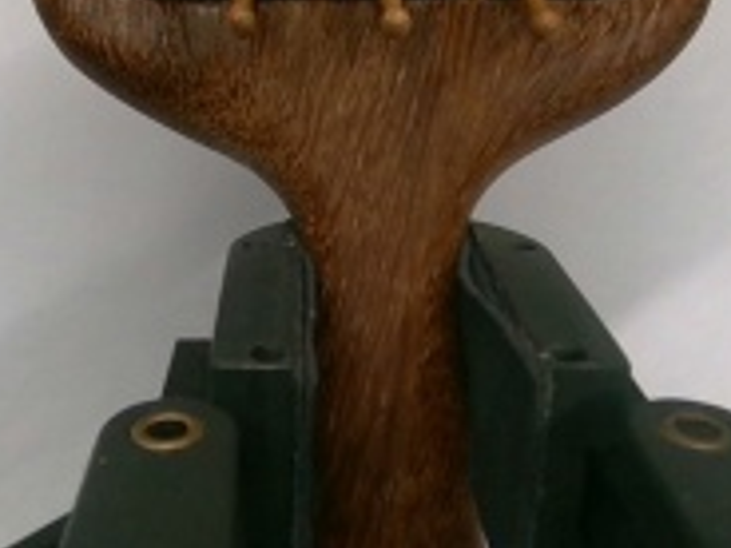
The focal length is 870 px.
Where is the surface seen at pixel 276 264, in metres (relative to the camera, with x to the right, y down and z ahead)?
(-0.009, -0.001, 0.088)

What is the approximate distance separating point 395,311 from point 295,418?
17 millimetres

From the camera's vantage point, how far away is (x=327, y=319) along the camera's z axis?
0.276 feet

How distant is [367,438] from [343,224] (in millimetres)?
21

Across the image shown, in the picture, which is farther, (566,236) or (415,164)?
(566,236)

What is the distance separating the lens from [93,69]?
0.083 meters

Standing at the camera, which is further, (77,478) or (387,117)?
(77,478)

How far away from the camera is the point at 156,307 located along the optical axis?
15.6cm

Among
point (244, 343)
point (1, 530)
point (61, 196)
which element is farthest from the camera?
point (61, 196)

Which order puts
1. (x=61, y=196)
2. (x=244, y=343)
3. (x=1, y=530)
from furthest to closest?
(x=61, y=196) > (x=1, y=530) > (x=244, y=343)

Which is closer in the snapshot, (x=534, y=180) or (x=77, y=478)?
(x=77, y=478)

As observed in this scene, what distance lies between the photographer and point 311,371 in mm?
76

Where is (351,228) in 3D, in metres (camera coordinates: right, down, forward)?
(-0.002, -0.004, 0.084)

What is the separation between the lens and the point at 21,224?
0.163 meters

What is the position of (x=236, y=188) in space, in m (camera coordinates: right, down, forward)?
(-0.026, -0.017, 0.168)

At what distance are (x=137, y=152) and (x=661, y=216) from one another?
103mm

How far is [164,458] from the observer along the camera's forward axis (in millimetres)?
65

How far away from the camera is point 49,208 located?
0.539ft

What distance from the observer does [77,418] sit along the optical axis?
14.6cm

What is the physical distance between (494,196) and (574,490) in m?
0.101

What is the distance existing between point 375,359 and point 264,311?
0.47 inches

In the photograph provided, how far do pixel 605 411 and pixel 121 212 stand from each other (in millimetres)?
116

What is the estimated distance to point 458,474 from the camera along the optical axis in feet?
0.277
